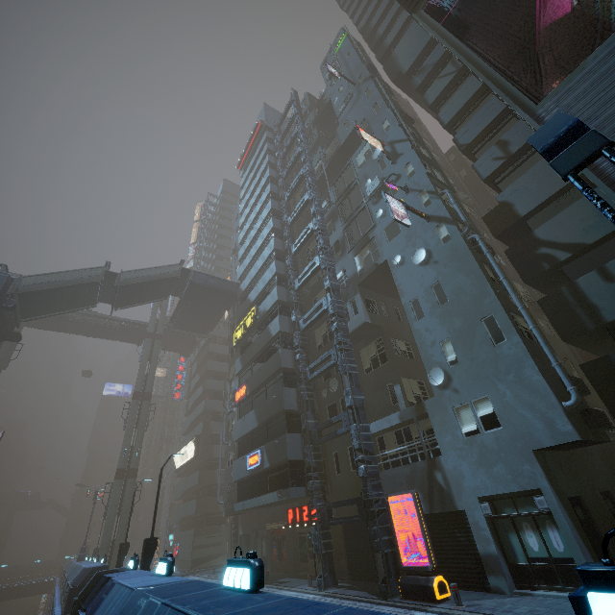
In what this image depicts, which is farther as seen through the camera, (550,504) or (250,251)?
(250,251)

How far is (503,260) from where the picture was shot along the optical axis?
24062mm

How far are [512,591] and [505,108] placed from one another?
21851 mm

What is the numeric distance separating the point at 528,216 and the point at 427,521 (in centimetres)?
1478

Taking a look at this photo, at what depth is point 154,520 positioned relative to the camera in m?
15.5

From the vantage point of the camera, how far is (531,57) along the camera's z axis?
88.8 feet

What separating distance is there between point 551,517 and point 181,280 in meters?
35.2

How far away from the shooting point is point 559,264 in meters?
13.0

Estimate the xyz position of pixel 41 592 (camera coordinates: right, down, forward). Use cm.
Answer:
(-4223, 4529, 4888)

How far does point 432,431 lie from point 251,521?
65.1 ft

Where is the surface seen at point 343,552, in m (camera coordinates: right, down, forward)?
(2.00, 13.58, 17.08)

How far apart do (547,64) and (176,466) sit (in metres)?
64.7

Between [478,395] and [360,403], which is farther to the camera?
[360,403]

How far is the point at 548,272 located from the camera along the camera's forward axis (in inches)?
527

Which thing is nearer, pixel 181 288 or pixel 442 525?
pixel 442 525

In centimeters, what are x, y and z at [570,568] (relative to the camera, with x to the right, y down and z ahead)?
(828, 822, 969)

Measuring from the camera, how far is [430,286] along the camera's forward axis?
53.5 ft

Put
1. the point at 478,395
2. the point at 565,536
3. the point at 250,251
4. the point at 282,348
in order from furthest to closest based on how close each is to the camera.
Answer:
the point at 250,251 > the point at 282,348 > the point at 478,395 > the point at 565,536

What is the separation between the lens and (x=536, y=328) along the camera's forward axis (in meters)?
11.8

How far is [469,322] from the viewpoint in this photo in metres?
14.0

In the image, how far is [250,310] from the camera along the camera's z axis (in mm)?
31203

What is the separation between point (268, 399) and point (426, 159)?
19872 millimetres

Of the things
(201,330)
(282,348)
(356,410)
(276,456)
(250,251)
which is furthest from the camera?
(201,330)
